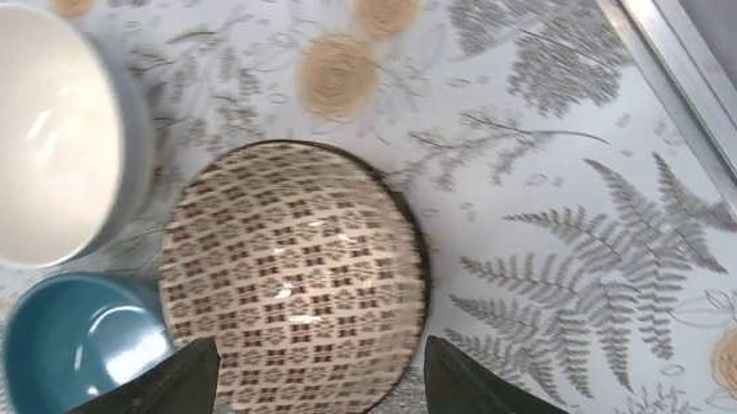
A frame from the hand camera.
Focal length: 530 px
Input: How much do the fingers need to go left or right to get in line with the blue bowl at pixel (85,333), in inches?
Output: left by 5.6
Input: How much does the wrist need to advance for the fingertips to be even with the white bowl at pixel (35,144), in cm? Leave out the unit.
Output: 17.3
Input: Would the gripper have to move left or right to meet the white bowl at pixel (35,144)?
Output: left
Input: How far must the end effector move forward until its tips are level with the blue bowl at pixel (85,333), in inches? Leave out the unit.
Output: 3.7
